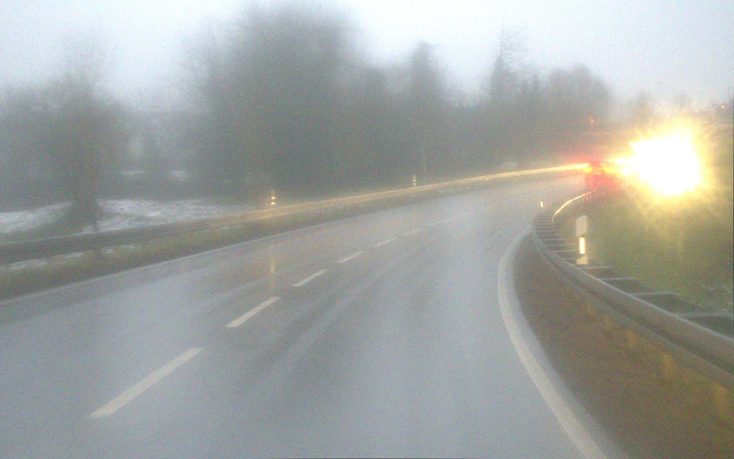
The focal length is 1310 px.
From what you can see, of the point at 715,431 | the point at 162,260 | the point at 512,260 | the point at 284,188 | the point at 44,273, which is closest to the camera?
the point at 715,431

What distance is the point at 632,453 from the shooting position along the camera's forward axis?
28.1 feet

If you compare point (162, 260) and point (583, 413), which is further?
point (162, 260)

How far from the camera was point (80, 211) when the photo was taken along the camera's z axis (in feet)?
199

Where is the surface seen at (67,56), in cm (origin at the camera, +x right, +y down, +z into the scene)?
(-825, -465, 3640)

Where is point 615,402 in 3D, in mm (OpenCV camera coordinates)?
(1999, 1407, 10433)

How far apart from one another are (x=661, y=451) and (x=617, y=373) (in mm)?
3468

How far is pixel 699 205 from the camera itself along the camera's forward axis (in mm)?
37187

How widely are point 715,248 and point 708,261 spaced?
36cm

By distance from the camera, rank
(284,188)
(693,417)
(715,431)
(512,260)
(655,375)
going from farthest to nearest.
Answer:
(284,188) > (512,260) > (655,375) > (693,417) > (715,431)

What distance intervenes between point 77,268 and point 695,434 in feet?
56.2

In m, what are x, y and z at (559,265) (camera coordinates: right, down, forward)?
(2.21, 0.46, 14.89)

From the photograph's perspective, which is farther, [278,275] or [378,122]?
[378,122]

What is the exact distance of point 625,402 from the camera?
34.4 ft

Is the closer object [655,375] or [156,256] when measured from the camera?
[655,375]

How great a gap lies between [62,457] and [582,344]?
8.25m

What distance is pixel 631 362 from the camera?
41.9 feet

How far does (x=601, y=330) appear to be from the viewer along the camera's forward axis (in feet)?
52.8

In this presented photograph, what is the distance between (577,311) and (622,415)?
8.55 meters

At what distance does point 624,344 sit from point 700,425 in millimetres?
5126

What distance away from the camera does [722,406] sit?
9.43 m

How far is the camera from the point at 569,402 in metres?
10.1

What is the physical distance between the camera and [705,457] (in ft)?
27.4
